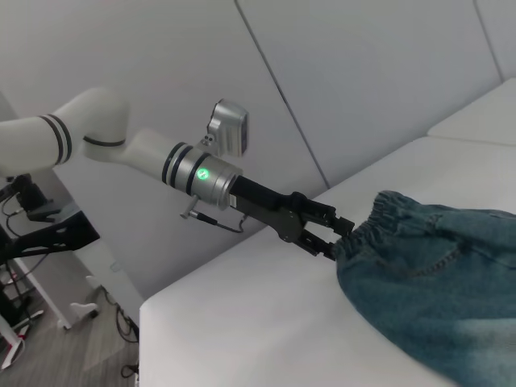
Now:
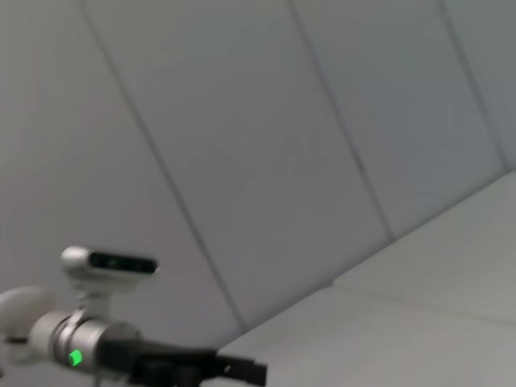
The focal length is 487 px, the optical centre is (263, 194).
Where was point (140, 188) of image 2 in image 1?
[218, 25]
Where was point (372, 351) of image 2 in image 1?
[482, 187]
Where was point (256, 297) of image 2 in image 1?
[348, 139]
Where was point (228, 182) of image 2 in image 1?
[314, 11]
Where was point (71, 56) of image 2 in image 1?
out of view
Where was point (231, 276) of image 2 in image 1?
[321, 118]
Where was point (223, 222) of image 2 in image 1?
[310, 58]
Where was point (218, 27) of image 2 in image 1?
out of view
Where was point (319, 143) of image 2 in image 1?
out of view
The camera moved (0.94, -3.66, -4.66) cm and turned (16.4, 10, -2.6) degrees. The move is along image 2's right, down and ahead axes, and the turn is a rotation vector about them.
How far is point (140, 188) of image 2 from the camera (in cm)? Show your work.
In image 1: (218, 25)
Lens distortion: small
Without the rotation = (218, 25) rotated by (-16.4, -10, 2.6) degrees = (139, 165)
Parallax in y = 165 - 188 = -23 px
Pixels from centre = 165 - 194 = -29 px
Depth = (focal length * move down - pixels from centre * move ahead) / parallax = (487 * (-3.66) - (-29) * (-4.66)) / (-23) = (-1782.42 - 135.14) / (-23) = -1917.56 / (-23) = 83.4 cm
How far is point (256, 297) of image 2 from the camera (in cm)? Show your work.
In image 1: (348, 139)
Lens distortion: small
Without the rotation = (348, 139) rotated by (-16.4, -10, 2.6) degrees = (261, 282)
Parallax in y = 282 - 297 = -15 px
Pixels from centre = 282 - 194 = 88 px
Depth = (focal length * move down - pixels from centre * move ahead) / parallax = (487 * (-3.66) - 88 * (-4.66)) / (-15) = (-1782.42 - (-410.08)) / (-15) = -1372.34 / (-15) = 91.5 cm
